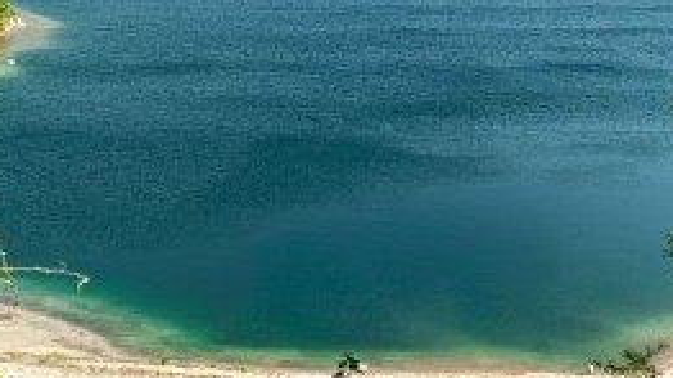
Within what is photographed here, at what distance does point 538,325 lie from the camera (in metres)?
27.9

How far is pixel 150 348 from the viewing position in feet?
89.4

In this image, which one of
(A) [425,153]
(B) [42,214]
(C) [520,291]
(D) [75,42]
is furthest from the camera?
(D) [75,42]

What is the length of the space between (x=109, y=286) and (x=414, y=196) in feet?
38.5

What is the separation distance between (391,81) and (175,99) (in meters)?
12.1

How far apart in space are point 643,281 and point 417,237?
712cm

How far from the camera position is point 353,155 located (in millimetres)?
43007

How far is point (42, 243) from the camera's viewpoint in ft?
109

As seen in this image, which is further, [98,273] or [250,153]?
[250,153]

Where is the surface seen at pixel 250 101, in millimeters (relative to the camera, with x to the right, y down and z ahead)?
(-4258, -4357, 53569)

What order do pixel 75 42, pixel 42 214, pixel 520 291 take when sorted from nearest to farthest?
pixel 520 291, pixel 42 214, pixel 75 42

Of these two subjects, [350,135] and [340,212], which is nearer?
[340,212]

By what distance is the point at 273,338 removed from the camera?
27554 mm

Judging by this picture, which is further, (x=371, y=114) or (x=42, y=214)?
(x=371, y=114)

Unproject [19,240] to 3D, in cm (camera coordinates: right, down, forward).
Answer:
(-953, 152, 3303)

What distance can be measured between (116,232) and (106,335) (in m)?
7.04

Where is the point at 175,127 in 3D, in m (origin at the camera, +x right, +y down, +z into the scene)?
(-7.12, -2.77, 48.18)

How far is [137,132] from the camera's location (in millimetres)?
47196

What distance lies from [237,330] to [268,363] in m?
2.01

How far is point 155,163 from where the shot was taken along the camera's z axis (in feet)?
139

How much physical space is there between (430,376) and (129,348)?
7.63 meters

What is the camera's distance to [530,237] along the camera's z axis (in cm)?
3348

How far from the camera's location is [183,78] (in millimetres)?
60223
